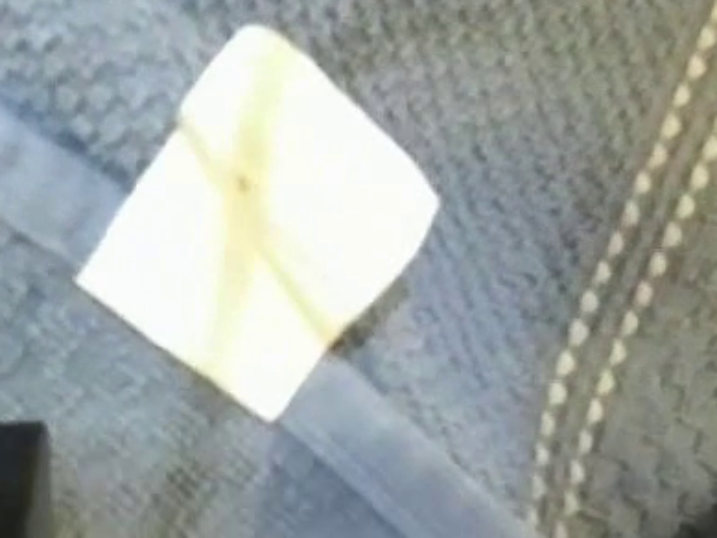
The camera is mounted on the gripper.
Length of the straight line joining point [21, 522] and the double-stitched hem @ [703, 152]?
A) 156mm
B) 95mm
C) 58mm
A
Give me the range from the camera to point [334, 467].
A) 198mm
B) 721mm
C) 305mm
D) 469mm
A
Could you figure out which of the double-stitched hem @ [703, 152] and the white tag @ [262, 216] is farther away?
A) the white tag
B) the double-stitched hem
B
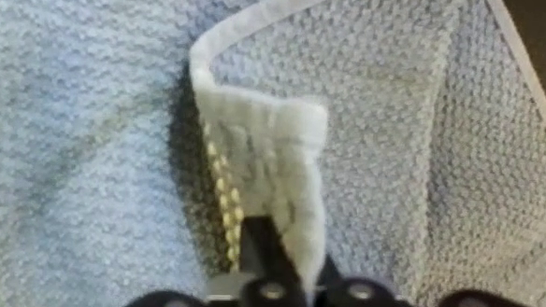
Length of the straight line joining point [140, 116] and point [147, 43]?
21mm
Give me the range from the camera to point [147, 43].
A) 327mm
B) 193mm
B
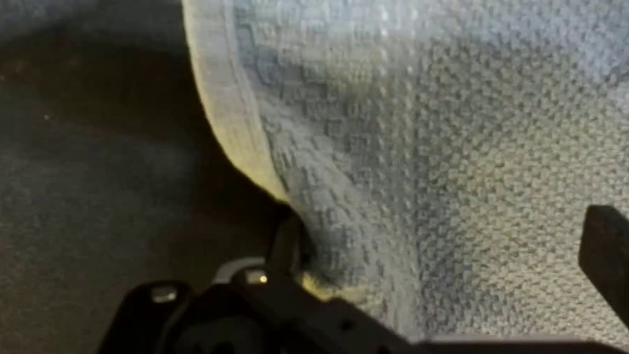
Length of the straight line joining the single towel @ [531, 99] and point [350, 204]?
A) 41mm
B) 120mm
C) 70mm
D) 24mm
C
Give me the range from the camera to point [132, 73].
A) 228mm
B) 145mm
B
